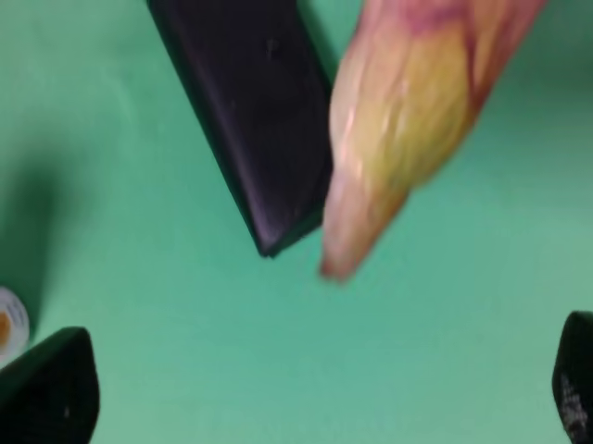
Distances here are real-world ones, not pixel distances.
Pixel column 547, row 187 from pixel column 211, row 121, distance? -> 6.2 inches
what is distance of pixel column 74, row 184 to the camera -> 11.5 inches
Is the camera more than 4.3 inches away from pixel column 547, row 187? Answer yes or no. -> yes
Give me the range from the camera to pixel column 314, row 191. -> 10.1 inches
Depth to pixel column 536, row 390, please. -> 10.0 inches
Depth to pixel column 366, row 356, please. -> 10.5 inches
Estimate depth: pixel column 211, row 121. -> 10.6 inches
